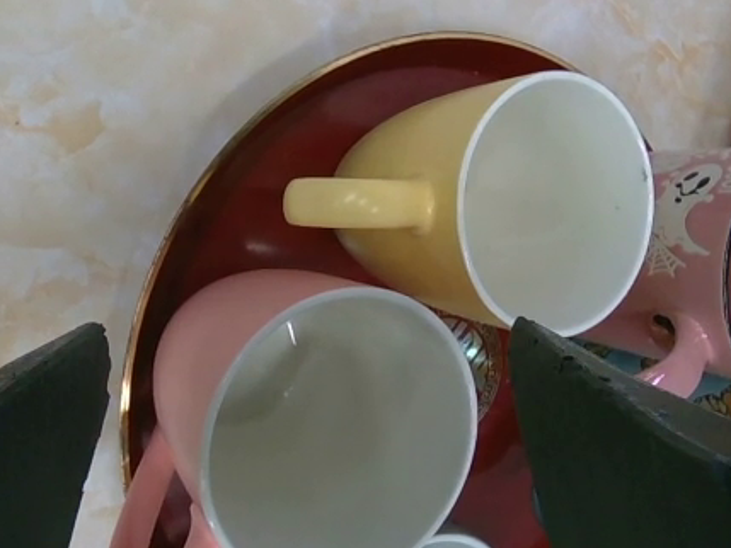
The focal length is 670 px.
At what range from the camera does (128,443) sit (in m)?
0.226

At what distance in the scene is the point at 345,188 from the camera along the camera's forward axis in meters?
0.185

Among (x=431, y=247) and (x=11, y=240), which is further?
(x=11, y=240)

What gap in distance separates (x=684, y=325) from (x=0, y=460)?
0.212 metres

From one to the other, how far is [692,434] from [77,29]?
0.225 metres

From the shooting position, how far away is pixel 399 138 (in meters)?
0.221

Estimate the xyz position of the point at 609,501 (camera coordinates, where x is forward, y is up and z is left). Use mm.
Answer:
(102, -34, -36)

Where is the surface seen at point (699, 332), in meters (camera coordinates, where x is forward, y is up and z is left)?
(0.231, -0.020, -0.112)

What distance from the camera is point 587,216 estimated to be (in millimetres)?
234

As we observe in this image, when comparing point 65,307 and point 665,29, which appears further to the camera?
point 665,29

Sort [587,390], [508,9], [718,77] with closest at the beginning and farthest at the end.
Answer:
[587,390] → [508,9] → [718,77]

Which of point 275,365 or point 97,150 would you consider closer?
point 97,150

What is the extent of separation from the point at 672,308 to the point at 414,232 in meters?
0.103

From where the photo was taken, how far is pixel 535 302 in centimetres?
21.9

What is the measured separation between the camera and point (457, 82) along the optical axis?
0.971ft

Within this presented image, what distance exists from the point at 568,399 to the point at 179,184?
178mm

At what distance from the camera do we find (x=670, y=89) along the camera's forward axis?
1.245ft

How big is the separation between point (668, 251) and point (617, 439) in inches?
6.20

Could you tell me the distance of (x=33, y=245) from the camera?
8.96 inches

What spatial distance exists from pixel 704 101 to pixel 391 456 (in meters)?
0.308

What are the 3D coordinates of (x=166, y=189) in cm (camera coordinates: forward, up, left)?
(24.8, 3.2, 7.6)

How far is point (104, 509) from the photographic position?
0.251m

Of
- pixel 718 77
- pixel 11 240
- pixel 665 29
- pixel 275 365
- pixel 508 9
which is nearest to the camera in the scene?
pixel 11 240
